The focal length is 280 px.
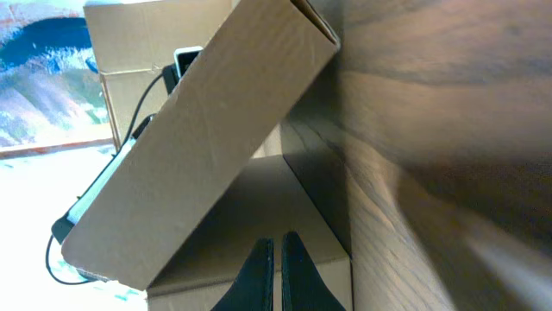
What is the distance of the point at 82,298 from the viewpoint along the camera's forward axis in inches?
45.84

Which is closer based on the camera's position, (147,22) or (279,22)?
(279,22)

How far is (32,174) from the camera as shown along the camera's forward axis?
101.8 cm

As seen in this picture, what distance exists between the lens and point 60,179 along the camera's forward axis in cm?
103.7

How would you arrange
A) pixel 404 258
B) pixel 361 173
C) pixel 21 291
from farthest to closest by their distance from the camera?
pixel 21 291
pixel 361 173
pixel 404 258

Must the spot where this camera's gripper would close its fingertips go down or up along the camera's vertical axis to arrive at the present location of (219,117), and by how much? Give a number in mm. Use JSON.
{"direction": "up", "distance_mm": 48}

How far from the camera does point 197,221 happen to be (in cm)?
11.7

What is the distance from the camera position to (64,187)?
3.432 feet

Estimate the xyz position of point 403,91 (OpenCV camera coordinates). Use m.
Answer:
(0.033, -0.016, 0.072)

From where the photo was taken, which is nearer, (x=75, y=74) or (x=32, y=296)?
(x=75, y=74)

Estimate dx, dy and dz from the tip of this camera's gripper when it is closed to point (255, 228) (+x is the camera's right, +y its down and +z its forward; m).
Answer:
(-0.010, 0.009, 0.071)

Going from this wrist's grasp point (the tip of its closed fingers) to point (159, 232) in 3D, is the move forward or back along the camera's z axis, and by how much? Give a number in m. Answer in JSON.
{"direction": "forward", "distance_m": 0.019}

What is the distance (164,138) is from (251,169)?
0.184m

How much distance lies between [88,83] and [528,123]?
1171mm

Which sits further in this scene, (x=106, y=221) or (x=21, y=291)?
(x=21, y=291)

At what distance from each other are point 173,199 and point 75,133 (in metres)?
1.125

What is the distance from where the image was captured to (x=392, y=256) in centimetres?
9.2

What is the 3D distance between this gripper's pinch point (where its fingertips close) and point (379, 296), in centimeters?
4.7

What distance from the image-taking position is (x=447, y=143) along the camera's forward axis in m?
0.059

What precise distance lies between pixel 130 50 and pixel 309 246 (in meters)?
1.032

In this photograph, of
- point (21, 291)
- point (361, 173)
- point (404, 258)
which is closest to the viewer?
point (404, 258)

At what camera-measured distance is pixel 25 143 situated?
989mm

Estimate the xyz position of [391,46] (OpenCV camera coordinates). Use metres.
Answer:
(0.031, -0.028, 0.074)

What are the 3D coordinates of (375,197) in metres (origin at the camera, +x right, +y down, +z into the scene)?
(0.036, 0.015, 0.097)

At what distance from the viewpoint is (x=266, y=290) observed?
0.061 meters
